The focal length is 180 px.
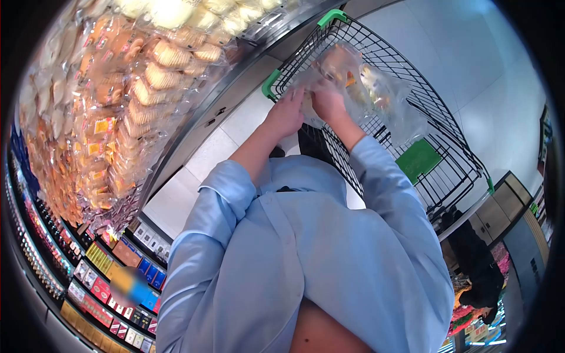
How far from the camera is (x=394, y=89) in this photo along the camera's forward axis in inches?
20.33

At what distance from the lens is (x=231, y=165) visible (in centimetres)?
32.1

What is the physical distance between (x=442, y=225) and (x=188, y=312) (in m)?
2.437

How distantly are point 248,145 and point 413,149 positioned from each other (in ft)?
2.397

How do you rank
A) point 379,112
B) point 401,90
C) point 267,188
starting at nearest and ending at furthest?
1. point 267,188
2. point 401,90
3. point 379,112

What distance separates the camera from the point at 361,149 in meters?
0.390

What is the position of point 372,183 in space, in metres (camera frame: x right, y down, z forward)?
(0.200, 0.000, 0.361)

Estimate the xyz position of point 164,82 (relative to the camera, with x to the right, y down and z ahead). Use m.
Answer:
(-0.209, -0.182, 0.238)

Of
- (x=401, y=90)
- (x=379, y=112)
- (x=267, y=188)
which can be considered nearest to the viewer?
(x=267, y=188)

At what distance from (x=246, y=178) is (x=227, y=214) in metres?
0.072

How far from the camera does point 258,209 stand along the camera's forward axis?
32.3 cm

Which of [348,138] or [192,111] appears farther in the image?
[192,111]

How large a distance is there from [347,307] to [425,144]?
2.600ft

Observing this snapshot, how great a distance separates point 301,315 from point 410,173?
735 mm

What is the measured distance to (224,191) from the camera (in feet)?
0.942

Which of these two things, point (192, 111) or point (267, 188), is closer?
point (267, 188)

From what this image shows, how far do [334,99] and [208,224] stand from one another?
42.3 centimetres

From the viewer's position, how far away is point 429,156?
0.575 meters

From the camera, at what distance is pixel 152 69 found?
0.716 feet

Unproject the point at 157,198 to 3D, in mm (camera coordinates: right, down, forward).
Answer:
(-1500, 181, 1838)

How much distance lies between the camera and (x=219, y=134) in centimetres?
139.3

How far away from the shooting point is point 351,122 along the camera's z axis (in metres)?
0.421
